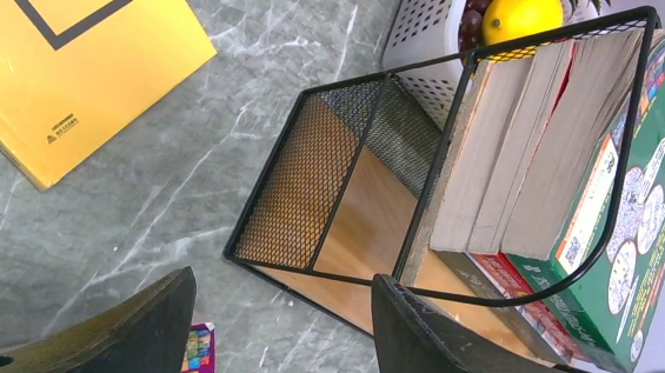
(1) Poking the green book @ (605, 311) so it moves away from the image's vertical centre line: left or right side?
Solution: left
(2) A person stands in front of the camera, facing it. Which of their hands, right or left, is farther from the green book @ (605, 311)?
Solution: right
